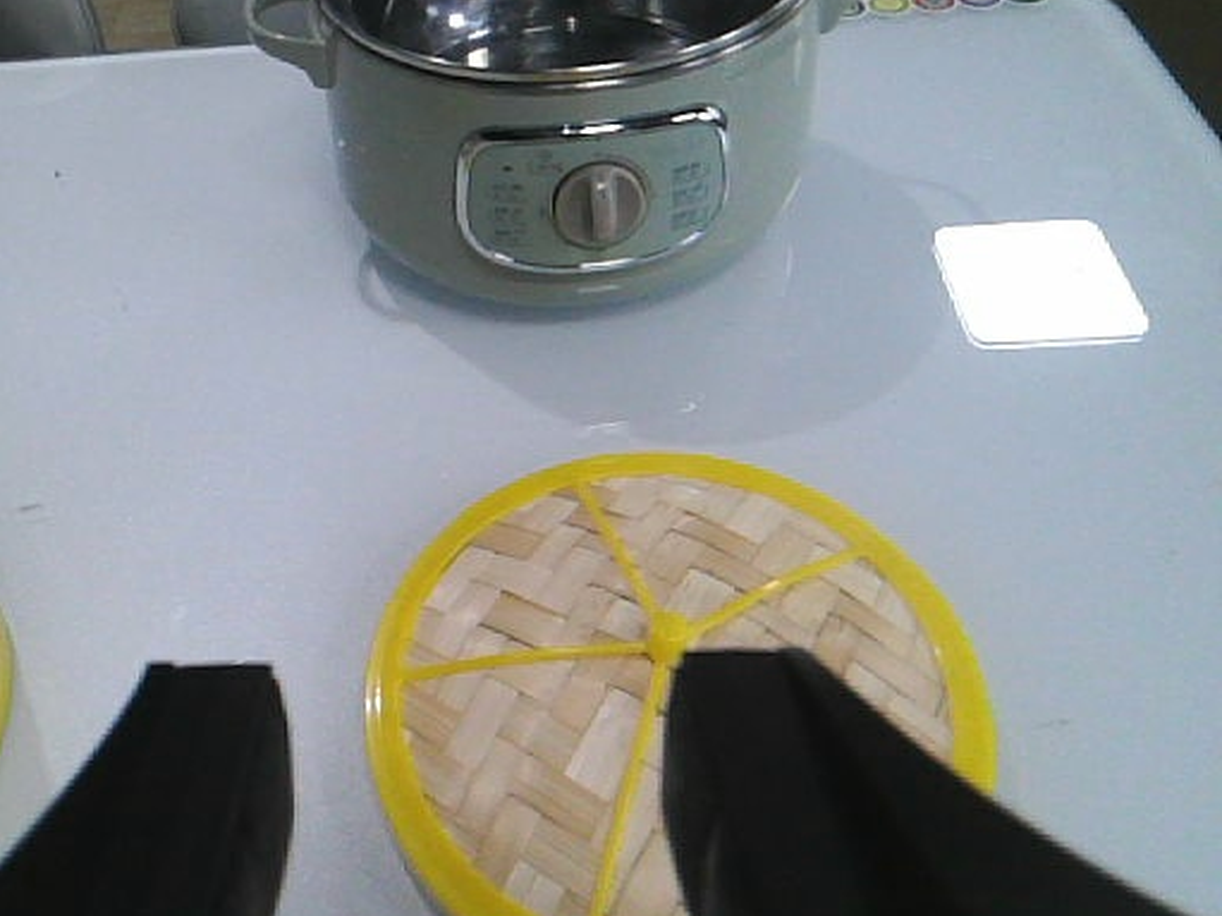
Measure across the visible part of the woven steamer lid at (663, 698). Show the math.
Physical span ≈ 21.8 cm
Edge pixels: (426, 888), (873, 532)
Apparent span = √((873 - 426)² + (888 - 532)²) = 571 px
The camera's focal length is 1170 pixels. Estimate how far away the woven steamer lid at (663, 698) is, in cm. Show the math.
Depth = focal length · physical span / apparent span = 1170 · 21.8 / 571 = 44.7 cm
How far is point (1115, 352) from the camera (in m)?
0.55
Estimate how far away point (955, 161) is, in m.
0.66
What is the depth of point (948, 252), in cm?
60.5
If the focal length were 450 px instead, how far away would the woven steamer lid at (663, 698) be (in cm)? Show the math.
Depth = focal length · physical span / apparent span = 450 · 21.8 / 571 = 17.2 cm
